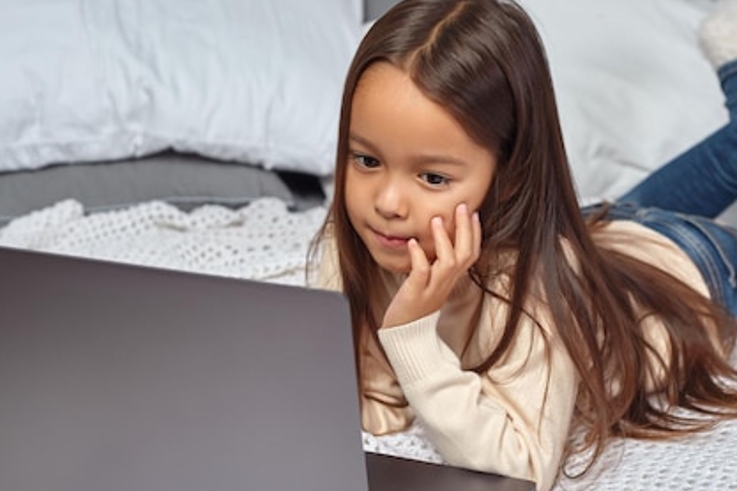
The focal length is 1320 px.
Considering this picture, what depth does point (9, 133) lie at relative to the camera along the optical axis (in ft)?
5.62

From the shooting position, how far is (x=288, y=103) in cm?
179

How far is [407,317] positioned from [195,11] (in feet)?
2.92

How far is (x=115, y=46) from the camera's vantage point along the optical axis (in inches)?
68.9

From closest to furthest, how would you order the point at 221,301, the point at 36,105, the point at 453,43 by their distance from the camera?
the point at 221,301, the point at 453,43, the point at 36,105

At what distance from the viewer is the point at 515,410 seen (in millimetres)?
1095

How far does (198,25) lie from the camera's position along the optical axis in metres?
1.81

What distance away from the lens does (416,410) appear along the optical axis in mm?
1071

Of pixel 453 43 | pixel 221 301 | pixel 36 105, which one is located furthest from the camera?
pixel 36 105

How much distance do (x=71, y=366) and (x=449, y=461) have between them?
37 centimetres

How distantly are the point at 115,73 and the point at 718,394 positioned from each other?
2.96ft

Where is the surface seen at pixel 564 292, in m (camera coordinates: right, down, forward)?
(0.17, 0.04, 1.12)

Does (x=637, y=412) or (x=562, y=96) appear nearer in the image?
(x=637, y=412)

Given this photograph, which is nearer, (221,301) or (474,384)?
(221,301)

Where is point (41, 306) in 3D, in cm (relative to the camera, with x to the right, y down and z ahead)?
(-21, 4, 86)

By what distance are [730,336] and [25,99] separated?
92 cm

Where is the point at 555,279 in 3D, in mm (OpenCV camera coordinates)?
(158, 29, 1108)

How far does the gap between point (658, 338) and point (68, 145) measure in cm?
84

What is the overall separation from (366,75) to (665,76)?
3.09 feet

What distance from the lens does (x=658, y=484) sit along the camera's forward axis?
1.07 metres

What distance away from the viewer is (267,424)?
0.80m

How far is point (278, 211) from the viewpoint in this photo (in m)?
1.71

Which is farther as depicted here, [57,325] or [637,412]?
[637,412]
